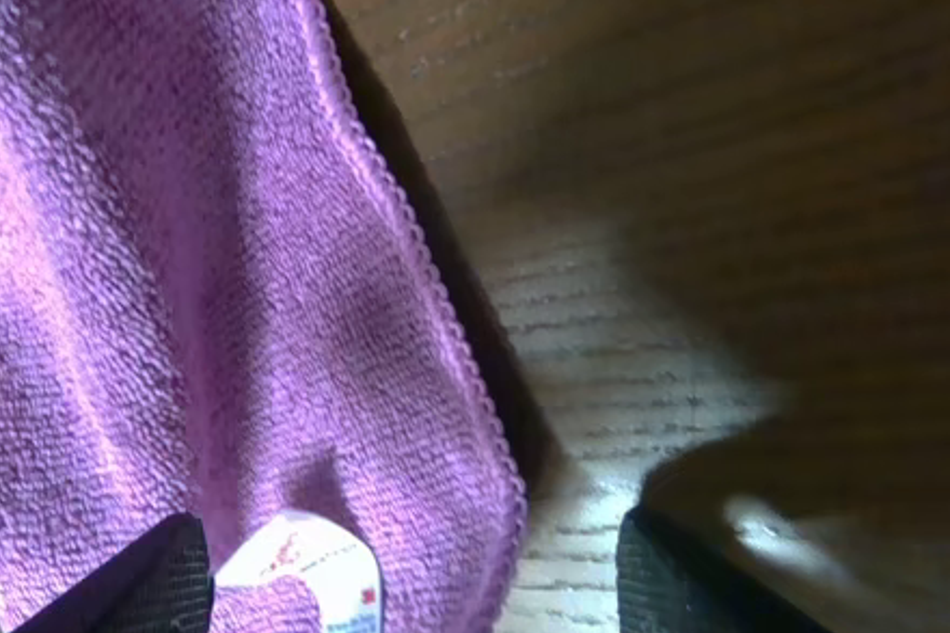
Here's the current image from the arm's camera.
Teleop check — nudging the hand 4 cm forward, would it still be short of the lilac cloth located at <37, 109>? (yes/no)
No.

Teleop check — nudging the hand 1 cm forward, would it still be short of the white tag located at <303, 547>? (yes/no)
Yes.

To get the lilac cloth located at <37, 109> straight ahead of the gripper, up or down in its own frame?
Up.

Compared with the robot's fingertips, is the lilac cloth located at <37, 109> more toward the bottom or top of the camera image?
Top.

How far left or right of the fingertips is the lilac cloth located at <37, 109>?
Left 5 cm.

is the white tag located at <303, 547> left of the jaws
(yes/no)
Yes.

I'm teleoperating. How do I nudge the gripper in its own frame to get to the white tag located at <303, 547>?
Left 2 cm, down 2 cm, forward 3 cm.

